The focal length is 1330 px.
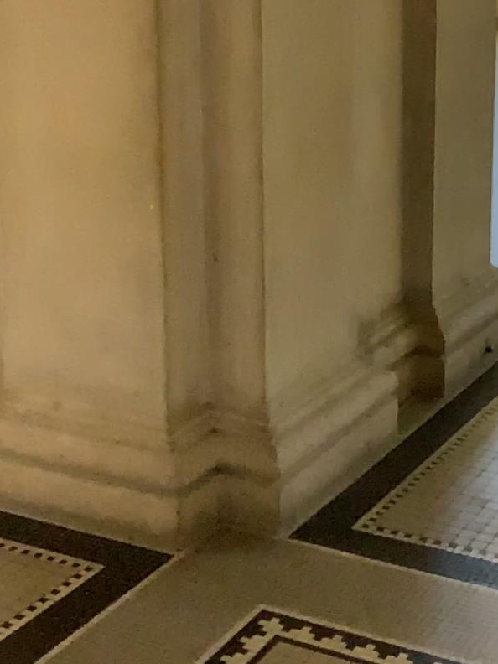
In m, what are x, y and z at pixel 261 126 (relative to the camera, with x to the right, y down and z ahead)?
(0.03, -0.52, 3.36)

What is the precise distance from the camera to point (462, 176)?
448cm

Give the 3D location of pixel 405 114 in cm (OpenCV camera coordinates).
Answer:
(50, -70, 424)

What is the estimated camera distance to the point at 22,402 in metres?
3.66

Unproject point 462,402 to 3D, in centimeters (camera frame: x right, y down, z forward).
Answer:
(68, 23, 425)

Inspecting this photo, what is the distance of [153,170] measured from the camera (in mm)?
3304

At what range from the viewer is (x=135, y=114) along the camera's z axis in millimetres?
3244

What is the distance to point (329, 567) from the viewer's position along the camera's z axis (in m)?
3.27

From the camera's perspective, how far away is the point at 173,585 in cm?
321

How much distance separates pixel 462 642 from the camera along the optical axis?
9.55ft

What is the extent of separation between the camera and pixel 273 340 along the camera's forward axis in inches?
138

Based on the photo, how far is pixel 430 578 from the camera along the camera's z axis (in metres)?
3.18
